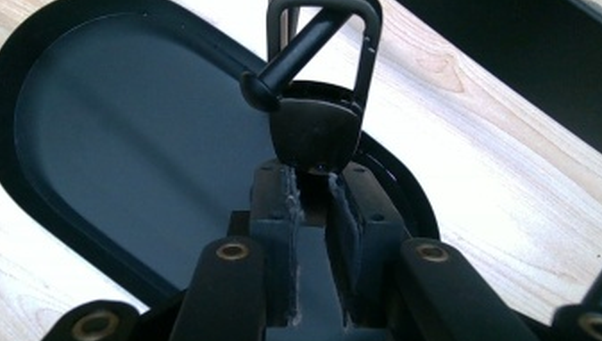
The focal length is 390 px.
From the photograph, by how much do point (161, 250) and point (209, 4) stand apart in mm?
169

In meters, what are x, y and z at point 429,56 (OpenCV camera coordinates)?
(0.089, -0.079, 0.277)

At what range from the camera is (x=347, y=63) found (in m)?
0.270

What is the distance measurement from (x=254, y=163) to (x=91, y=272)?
125 mm

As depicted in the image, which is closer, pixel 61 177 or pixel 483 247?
pixel 61 177

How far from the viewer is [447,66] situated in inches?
10.90

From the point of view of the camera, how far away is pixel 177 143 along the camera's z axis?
25.1 centimetres

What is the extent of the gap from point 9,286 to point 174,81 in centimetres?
16.8

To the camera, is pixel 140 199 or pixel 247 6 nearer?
pixel 140 199

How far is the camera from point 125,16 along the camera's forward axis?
0.826 feet

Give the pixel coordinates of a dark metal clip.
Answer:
(317,99)

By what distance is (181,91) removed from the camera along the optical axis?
0.836 ft

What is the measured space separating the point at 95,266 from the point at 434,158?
0.765ft

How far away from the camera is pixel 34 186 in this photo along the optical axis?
239 mm

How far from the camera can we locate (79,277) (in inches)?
9.33

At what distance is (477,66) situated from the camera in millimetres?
279

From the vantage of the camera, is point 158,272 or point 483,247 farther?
point 483,247

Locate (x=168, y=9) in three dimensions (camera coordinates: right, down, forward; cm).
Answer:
(-8.3, -10.1, 24.0)
